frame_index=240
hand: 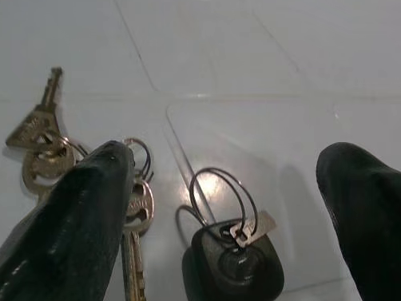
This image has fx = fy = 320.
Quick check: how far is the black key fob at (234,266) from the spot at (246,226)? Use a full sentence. As the crow flies, the black key fob at (234,266) to the spot at (246,226) is 19 millimeters.
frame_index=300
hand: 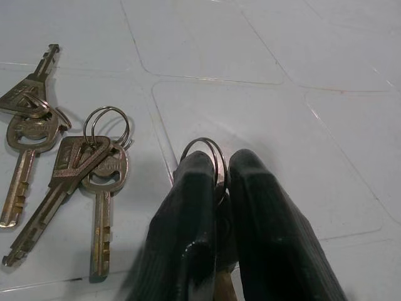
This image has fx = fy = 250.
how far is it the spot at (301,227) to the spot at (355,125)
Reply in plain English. Straight-line distance, the spot at (301,227) to the spot at (355,125): 153 millimeters.
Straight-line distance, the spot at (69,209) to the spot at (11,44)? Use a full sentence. Measured point to point, the spot at (69,209) and the spot at (11,44) are 102 millimeters apart.
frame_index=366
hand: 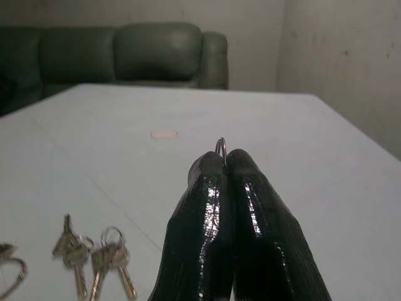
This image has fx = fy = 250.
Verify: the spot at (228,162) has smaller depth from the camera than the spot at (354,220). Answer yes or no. Yes
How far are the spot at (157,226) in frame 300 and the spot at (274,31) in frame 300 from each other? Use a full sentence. The direct distance between the spot at (157,226) in frame 300 and the spot at (274,31) in frame 300 works out to 218 millimeters.
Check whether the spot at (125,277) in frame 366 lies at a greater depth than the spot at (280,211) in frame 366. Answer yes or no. Yes
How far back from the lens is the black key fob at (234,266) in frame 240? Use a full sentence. The black key fob at (234,266) in frame 240 has a depth from the camera of 117 millimeters.
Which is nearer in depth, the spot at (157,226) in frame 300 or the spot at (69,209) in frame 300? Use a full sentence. Of the two, the spot at (157,226) in frame 300 and the spot at (69,209) in frame 300, the one nearest the camera is the spot at (157,226) in frame 300.
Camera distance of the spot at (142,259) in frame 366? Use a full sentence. The spot at (142,259) in frame 366 is at a depth of 216 millimeters.
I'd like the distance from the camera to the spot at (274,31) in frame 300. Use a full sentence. The spot at (274,31) in frame 300 has a depth from the camera of 229 millimeters.
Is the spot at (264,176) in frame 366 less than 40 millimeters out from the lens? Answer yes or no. No
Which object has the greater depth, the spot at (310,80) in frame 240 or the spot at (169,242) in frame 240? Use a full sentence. Of the spot at (310,80) in frame 240 and the spot at (169,242) in frame 240, the one farther from the camera is the spot at (310,80) in frame 240.
